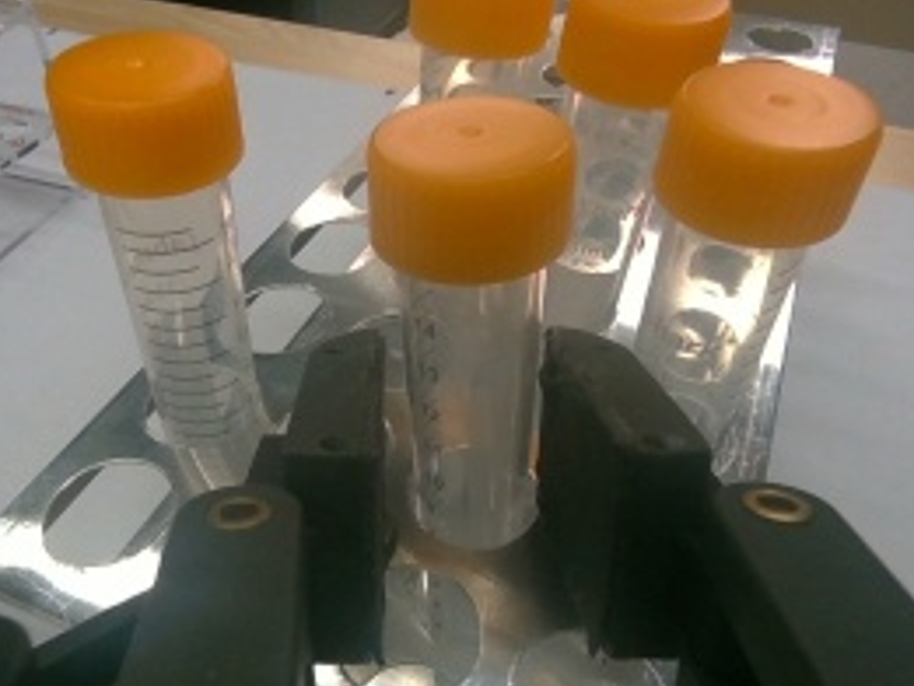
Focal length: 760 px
- How wide is the orange cap at pixel <145, 103> where the fingers would close on it? I need it in cm.
- around 2.0cm
- I'd like the distance from the camera to the orange-capped tube at pixel <464, 232>. I need it in cm.
- around 6.5cm
